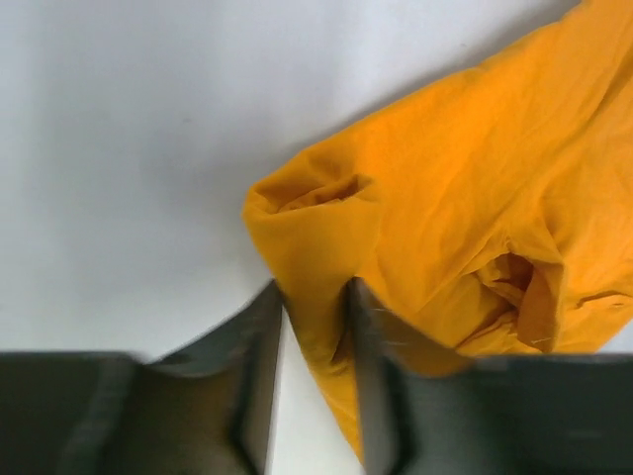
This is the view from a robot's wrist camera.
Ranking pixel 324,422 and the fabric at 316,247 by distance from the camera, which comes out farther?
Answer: It would be pixel 324,422.
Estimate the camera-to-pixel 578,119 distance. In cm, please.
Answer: 20.8 centimeters, roughly.
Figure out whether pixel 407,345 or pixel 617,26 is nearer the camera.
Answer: The nearer one is pixel 407,345.
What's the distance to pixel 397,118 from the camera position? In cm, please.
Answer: It's about 16.6 centimeters away.
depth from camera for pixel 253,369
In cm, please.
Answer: Roughly 7.6 centimeters.
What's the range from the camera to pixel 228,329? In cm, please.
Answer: 9.5 centimeters, roughly.
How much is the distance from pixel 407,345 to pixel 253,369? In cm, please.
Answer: approx 3.3 centimeters
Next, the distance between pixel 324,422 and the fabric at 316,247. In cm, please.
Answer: Around 12.9 centimeters.
